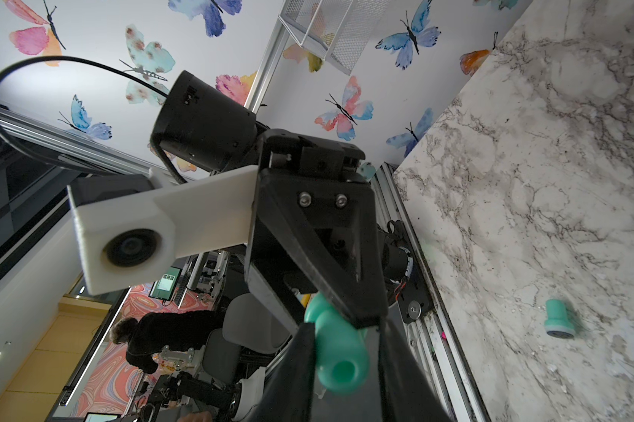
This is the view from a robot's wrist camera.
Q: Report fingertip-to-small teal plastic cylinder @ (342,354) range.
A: 1.4 centimeters
